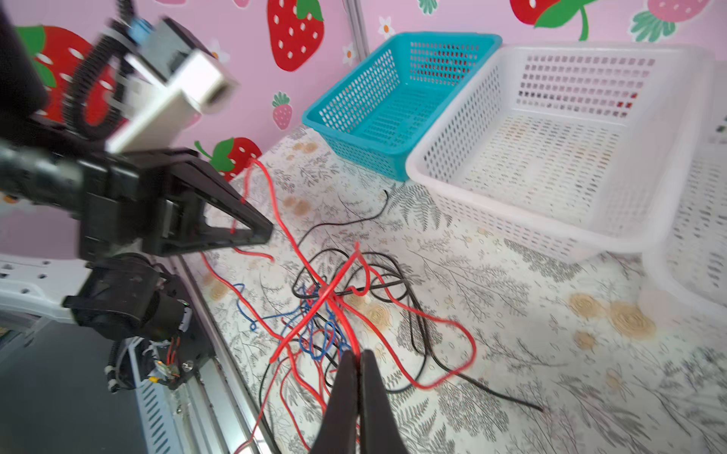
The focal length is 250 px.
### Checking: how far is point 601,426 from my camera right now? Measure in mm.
about 242 mm

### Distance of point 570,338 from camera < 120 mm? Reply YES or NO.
NO

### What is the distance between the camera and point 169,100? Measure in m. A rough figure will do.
about 0.16 m

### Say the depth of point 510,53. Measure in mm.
about 459 mm

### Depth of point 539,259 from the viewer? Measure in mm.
about 342 mm

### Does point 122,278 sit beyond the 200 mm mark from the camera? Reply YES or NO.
YES

